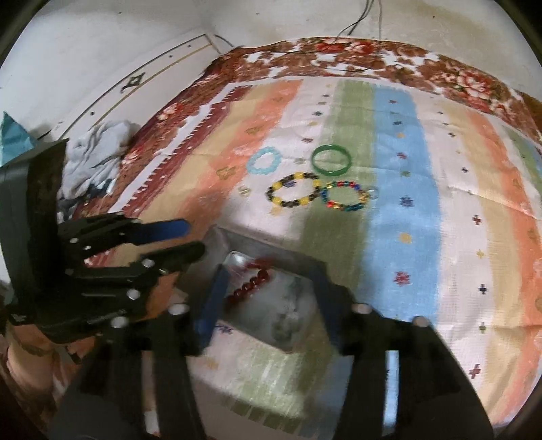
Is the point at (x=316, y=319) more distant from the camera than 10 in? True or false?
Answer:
false
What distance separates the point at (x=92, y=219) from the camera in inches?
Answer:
5.7 in
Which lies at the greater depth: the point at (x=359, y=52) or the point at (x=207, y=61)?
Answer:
the point at (x=207, y=61)
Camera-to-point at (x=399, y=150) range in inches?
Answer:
12.7 in
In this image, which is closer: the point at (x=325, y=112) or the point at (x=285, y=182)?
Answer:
the point at (x=285, y=182)
